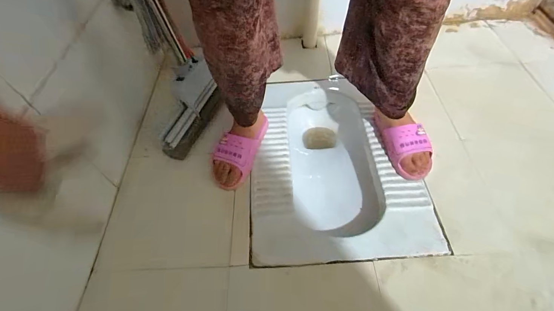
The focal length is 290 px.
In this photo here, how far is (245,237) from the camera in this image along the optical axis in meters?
0.631

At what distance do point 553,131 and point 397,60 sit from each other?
489mm

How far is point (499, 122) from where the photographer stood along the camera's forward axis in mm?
835

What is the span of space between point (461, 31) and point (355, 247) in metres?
0.885

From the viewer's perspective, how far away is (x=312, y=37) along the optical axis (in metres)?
0.968

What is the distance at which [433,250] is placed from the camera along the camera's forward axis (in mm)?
578

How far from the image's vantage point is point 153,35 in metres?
0.669

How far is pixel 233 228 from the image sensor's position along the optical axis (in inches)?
25.55

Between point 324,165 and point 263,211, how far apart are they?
300mm

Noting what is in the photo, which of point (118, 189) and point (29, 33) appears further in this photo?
point (118, 189)

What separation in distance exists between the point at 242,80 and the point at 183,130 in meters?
0.236

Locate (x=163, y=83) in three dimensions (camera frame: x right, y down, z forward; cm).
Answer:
(-33.2, -21.1, 83.5)

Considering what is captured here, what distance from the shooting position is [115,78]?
0.712 metres

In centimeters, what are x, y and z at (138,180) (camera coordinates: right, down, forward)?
(-37.4, 6.6, 76.7)

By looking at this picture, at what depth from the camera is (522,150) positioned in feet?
2.459

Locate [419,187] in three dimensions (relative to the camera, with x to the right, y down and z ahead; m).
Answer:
(0.329, 0.074, 0.659)

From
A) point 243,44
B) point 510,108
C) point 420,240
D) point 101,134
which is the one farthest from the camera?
point 510,108

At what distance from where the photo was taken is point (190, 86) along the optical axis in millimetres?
761

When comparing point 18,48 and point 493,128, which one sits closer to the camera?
point 18,48

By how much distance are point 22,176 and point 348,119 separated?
2.616 ft

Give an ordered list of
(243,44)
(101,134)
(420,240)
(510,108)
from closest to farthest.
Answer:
1. (243,44)
2. (420,240)
3. (101,134)
4. (510,108)

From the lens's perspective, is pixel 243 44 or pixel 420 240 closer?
pixel 243 44

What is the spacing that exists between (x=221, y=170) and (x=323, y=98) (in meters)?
0.399
